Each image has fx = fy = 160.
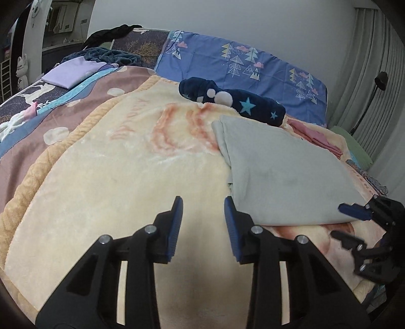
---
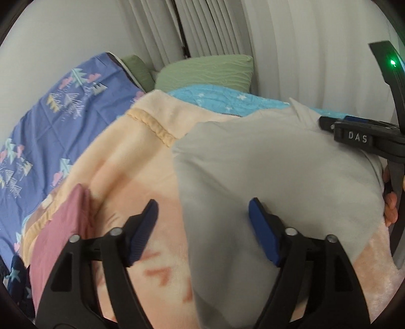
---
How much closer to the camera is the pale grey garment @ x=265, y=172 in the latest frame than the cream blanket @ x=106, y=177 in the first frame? 3.6 cm.
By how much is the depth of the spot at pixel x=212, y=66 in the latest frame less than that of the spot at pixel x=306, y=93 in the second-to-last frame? 52.2 cm.
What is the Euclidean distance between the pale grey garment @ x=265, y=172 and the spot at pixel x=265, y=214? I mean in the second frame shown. 6.6 cm.
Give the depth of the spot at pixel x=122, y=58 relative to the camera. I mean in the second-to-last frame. 77.5 cm.
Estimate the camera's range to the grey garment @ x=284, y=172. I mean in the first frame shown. 27.5 cm.
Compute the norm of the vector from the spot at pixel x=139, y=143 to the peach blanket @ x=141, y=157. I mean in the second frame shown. 3.2 cm.
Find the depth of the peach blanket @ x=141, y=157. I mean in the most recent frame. 32.3 cm.
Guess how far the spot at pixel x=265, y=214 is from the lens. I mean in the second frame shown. 8.8 cm.
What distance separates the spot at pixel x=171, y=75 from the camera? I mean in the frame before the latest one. 90.1 cm.
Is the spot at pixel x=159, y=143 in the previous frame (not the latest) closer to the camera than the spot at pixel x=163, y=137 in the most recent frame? Yes.
